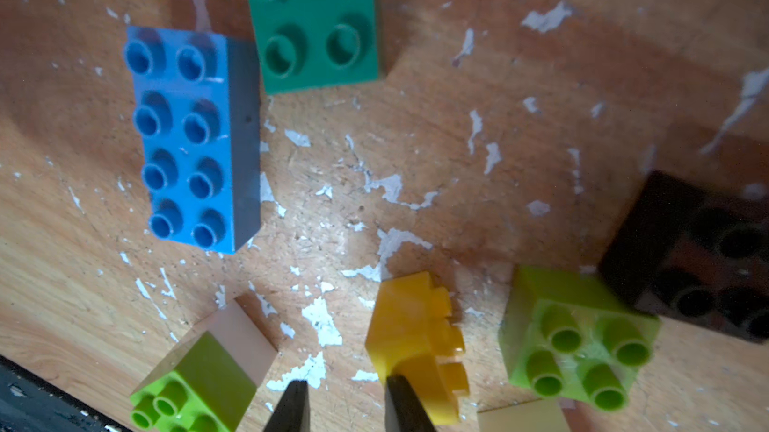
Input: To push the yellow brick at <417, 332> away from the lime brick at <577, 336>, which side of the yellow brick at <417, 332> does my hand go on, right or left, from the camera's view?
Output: Right.
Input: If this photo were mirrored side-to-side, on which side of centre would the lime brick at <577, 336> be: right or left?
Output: Left.
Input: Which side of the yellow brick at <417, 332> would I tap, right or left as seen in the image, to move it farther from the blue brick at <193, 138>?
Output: Left.
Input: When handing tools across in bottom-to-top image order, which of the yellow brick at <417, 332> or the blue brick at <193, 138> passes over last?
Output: The blue brick.
